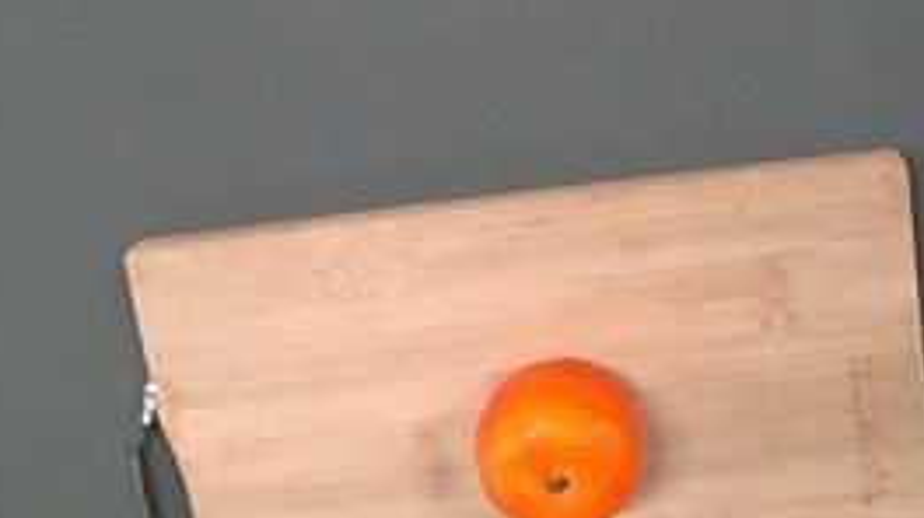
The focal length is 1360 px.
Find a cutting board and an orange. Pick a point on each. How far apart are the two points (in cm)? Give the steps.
Cutting board: pixel (330, 351), depth ≈ 58.2 cm
Orange: pixel (558, 435), depth ≈ 53.0 cm
Gap across the image ≈ 10.3 cm
Depth gap = 58.2 − 53.0 = 5.2 cm
Straight-line distance = √(gap across the image² + depth gap²) = √(10.3² + 5.2²) = 11.5 cm
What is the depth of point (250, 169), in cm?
57.8
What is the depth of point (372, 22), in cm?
56.2
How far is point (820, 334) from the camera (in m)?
0.571
